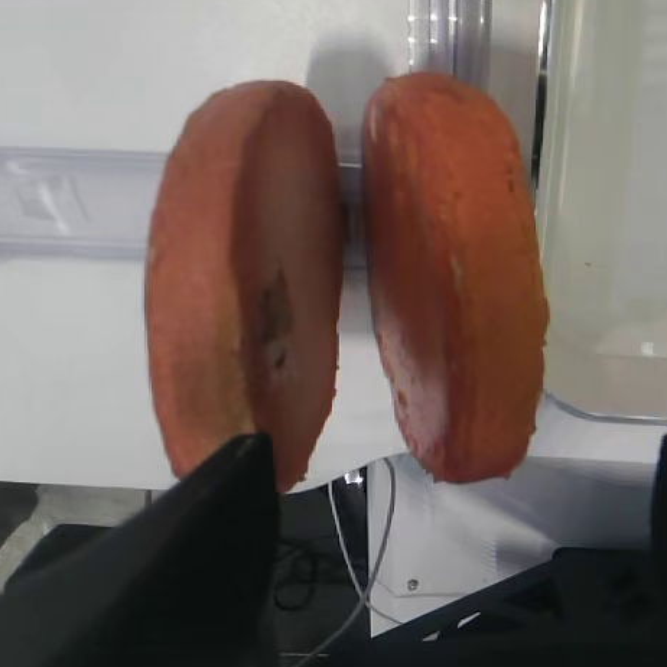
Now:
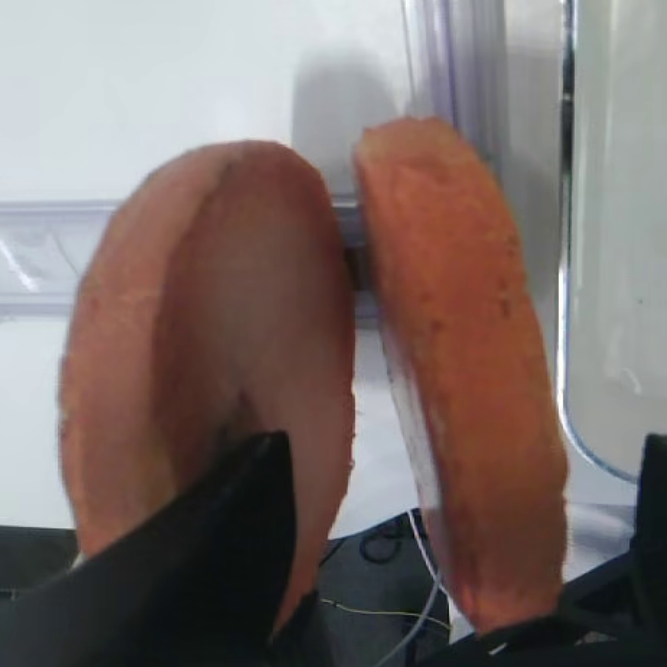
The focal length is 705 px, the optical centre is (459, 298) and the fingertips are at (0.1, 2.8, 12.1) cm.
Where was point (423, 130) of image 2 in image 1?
[438, 78]
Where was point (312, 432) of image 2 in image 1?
[311, 342]
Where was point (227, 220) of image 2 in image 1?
[278, 133]
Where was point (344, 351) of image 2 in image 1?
[335, 288]
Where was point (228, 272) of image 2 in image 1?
[276, 173]
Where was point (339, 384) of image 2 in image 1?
[330, 315]
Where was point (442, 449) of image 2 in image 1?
[458, 289]
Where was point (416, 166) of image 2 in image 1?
[439, 91]
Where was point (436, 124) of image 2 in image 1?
[447, 77]
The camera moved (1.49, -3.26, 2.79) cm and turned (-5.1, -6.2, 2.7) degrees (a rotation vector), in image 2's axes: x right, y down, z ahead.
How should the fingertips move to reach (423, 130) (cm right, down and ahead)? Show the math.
In image 1: (438, 78)
Lens distortion: small
Corrected for the turn = (438, 78) rotated by (5.1, 6.2, -2.7) degrees = (503, 6)
Shift in y = 6 − 130 = -124 px
Pixels from centre = 6 − 298 = -292 px
Depth = (focal length × move down − pixels from centre × move ahead) / shift = (705 × (-3.26) − (-292) × 2.79) / (-124) = (-2298.3 − (-814.68)) / (-124) = -1483.62 / (-124) = 12.0 cm
Right of the camera = (x − centre x) × depth / focal length = (423 − 459) × 12.0 / 705 = -0.6 cm
Down from the camera = (y − centre y) × depth / focal length = (130 − 298) × 12.0 / 705 = -2.9 cm
From the fingertips = (right, down, depth) − fingertips = (-0.6, -2.9, 12.0) − (0.1, 2.8, 12.1) = (-0.7, -5.7, -0.1) cm
Between the fingers? no
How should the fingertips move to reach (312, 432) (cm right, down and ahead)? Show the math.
In image 1: (311, 342)
Lens distortion: small
Corrected for the turn = (311, 342) rotated by (5.1, 6.2, -2.7) degrees = (390, 284)
Shift in y = 284 − 432 = -148 px
Pixels from centre = 284 − 298 = -14 px
Depth = (focal length × move down − pixels from centre × move ahead) / shift = (705 × (-3.26) − (-14) × 2.79) / (-148) = (-2298.3 − (-39.06)) / (-148) = -2259.24 / (-148) = 15.3 cm
Right of the camera = (x − centre x) × depth / focal length = (312 − 459) × 15.3 / 705 = -3.2 cm
Down from the camera = (y − centre y) × depth / focal length = (432 − 298) × 15.3 / 705 = 2.9 cm
From the fingertips = (right, down, depth) − fingertips = (-3.2, 2.9, 15.3) − (0.1, 2.8, 12.1) = (-3.3, 0.1, 3.2) cm
Between the fingers? no
